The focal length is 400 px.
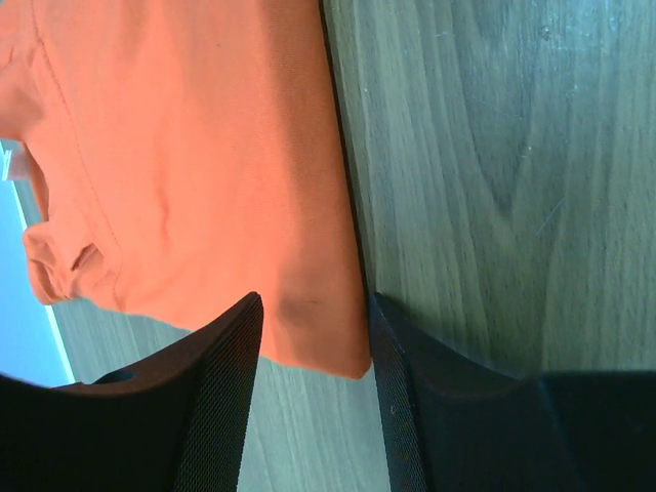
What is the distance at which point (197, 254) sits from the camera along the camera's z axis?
20.1 centimetres

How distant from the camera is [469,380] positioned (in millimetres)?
69

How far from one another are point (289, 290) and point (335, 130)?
2.44 inches

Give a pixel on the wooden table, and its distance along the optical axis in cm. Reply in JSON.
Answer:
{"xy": [492, 154], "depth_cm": 11.2}

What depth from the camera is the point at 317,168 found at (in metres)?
0.136

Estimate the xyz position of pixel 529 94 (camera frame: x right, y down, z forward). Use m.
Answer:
(0.051, -0.040, 0.102)

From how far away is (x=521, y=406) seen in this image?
39mm

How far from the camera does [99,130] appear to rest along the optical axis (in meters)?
0.222

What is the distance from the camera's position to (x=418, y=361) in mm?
83

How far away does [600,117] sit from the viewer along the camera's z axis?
3.71 inches

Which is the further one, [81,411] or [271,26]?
[271,26]

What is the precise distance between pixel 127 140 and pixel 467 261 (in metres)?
0.182

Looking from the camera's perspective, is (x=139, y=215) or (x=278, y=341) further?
(x=139, y=215)

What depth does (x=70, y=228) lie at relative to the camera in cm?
29.5

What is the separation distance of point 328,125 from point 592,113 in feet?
0.249

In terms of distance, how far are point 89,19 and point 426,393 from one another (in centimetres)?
23.5

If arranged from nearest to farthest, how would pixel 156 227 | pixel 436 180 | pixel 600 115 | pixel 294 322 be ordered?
pixel 600 115
pixel 436 180
pixel 294 322
pixel 156 227

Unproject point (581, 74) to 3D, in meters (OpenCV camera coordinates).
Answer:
(0.060, -0.042, 0.094)
